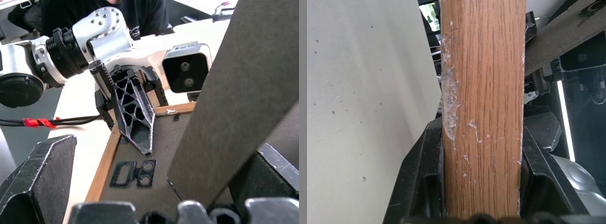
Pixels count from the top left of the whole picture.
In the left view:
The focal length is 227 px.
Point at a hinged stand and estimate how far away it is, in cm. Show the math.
Position in the image: (236, 98)
Opposite edges: (206, 80), (286, 113)
Apparent size = sqrt((286 - 206)^2 + (113 - 80)^2) = 87 px
Actual size: about 2.9 cm
Distance from the camera = focal length * actual size / apparent size = 227 * 2.9 / 87 = 7.6 cm
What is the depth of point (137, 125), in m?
0.164
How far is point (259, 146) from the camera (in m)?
0.070
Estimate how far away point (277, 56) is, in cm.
6.4
